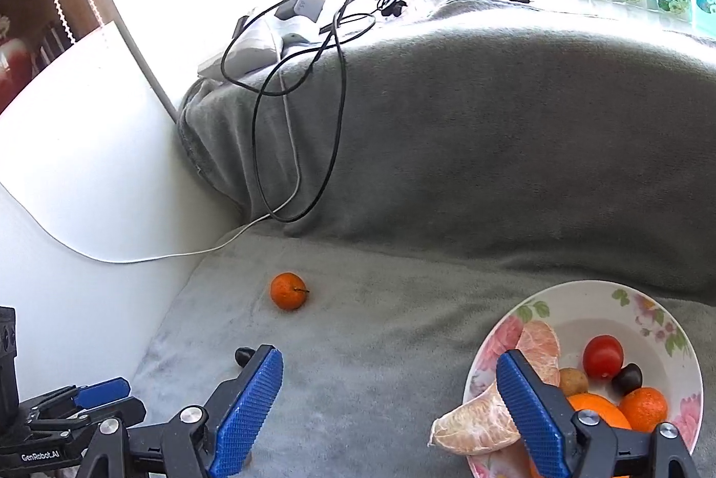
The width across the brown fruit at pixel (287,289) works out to 0.038 meters.
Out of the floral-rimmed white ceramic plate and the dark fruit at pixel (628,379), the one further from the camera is the floral-rimmed white ceramic plate.
